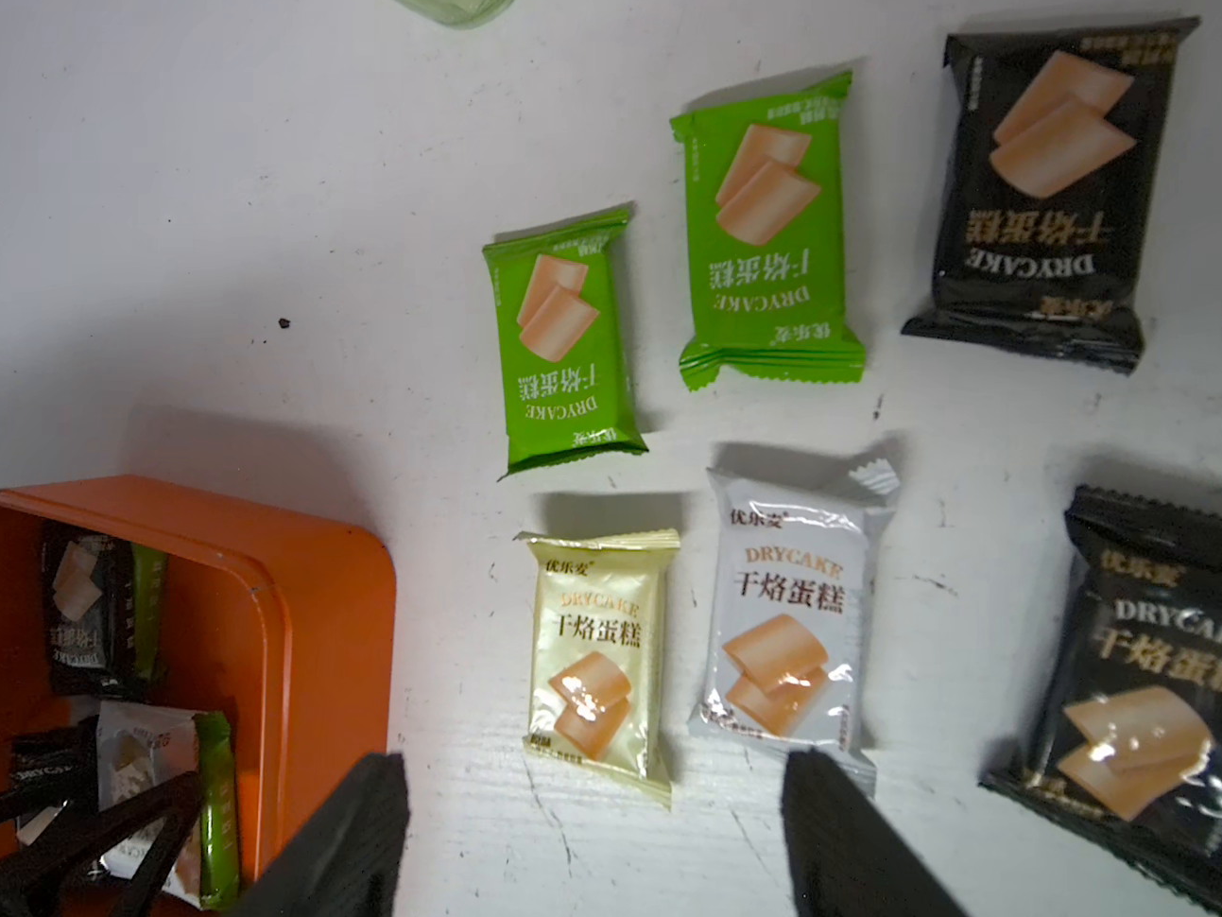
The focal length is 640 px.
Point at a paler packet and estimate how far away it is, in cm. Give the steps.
Position in the image: (601, 598)
Endpoints: (532, 670), (660, 667)
Apparent span = sqrt((660 - 532)**2 + (670 - 667)**2) = 128 px
Actual span ~ 4.4 cm
Depth = focal length * actual span / apparent span = 640 * 4.4 / 128 = 22.0 cm
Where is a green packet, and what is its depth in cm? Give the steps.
Position in the image: (765, 173)
Endpoints: (688, 233), (843, 227)
Apparent span = sqrt((843 - 688)**2 + (233 - 227)**2) = 155 px
Actual span ~ 4.4 cm
Depth = focal length * actual span / apparent span = 640 * 4.4 / 155 = 18.2 cm
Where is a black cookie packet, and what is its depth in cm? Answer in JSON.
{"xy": [1068, 94], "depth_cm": 15.6}
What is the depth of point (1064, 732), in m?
0.16
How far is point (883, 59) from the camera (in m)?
0.18
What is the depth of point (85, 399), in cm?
32.5
